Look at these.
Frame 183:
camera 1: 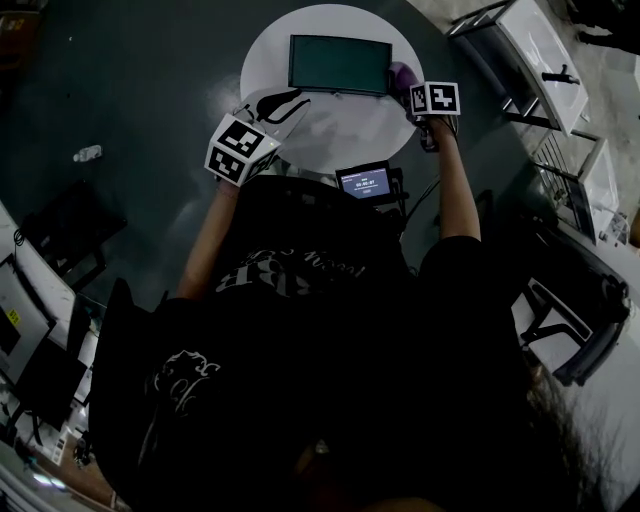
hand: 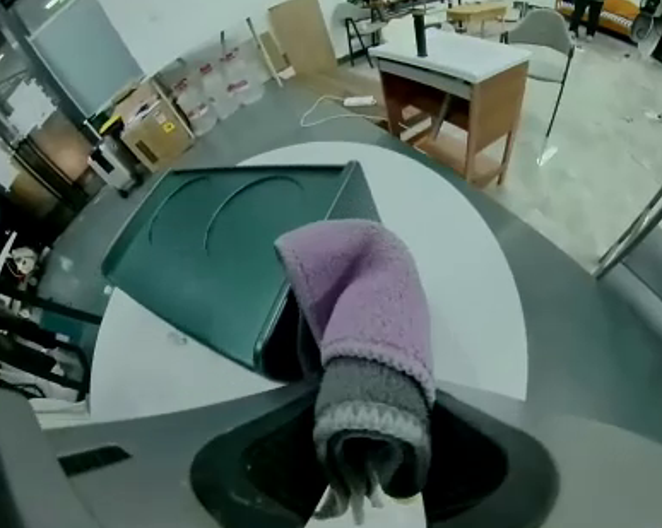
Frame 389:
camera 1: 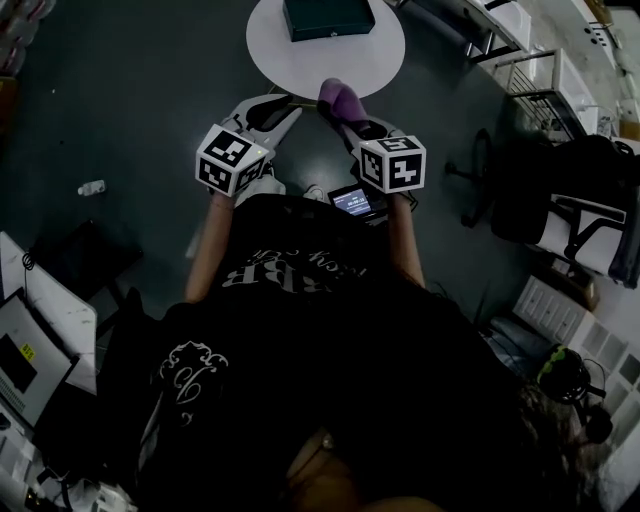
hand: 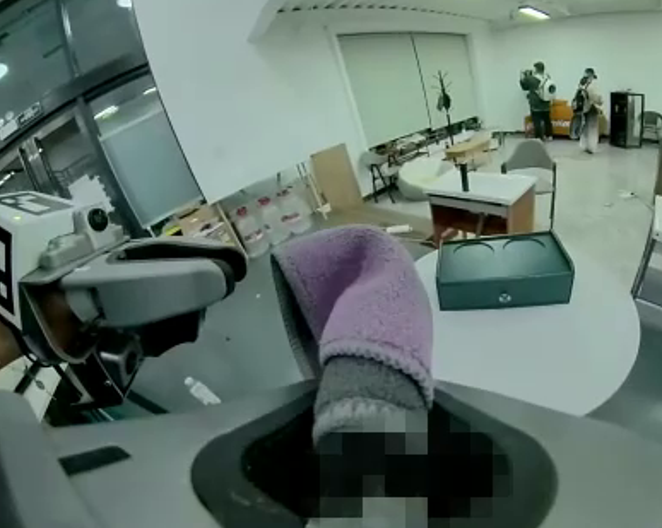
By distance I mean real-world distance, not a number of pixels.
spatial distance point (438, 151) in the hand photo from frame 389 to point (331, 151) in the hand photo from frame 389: 202.4 cm.
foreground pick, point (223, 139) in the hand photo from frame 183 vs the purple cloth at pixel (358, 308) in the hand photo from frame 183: The purple cloth at pixel (358, 308) in the hand photo from frame 183.
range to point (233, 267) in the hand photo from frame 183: 16.6 cm.
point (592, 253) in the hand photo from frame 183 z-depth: 88.7 cm.
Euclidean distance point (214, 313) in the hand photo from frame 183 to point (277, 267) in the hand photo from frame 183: 4.8 cm.
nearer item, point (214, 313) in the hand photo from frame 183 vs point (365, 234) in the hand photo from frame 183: Point (365, 234) in the hand photo from frame 183.
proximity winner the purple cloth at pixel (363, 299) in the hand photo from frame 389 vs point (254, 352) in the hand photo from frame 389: The purple cloth at pixel (363, 299) in the hand photo from frame 389.
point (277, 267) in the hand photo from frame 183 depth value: 15.2 cm.
